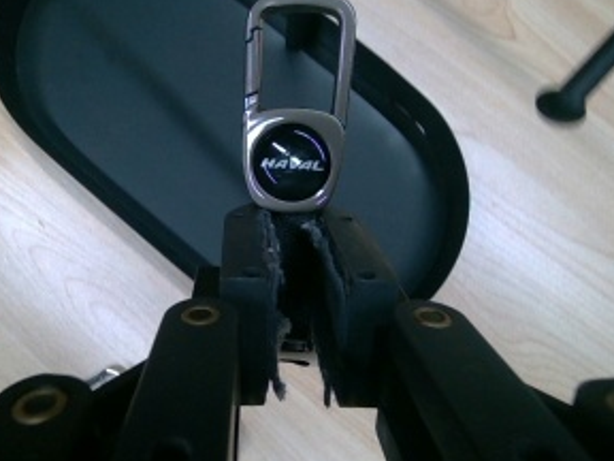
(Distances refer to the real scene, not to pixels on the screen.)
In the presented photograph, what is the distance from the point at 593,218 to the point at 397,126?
0.126 m

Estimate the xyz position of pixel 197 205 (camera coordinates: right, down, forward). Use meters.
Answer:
(-0.065, -0.014, 0.269)

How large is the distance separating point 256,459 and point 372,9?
27.6 centimetres

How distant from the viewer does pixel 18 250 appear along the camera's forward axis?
26.0cm

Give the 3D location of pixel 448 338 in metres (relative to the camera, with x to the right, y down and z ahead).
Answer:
(0.021, 0.016, 0.071)

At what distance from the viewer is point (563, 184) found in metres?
0.290

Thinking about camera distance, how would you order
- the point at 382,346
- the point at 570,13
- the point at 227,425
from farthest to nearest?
the point at 570,13, the point at 382,346, the point at 227,425

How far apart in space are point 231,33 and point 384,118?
104mm

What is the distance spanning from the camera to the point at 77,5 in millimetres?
266

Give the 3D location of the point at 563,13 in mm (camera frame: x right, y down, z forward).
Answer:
(152, -129, 295)

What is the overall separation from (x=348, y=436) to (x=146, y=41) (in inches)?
10.34

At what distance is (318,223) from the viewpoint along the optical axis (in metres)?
0.101

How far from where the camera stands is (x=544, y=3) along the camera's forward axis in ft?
0.966

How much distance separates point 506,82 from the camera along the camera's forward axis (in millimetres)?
290

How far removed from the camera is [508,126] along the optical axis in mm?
289

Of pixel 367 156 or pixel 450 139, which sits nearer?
pixel 450 139

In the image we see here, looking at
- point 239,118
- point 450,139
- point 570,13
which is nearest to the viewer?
point 450,139

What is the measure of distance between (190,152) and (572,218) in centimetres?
22.7

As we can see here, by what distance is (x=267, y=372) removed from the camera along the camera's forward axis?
0.269 ft

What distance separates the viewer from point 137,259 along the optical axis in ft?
0.872

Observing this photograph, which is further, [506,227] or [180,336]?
[506,227]

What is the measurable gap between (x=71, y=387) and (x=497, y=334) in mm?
267
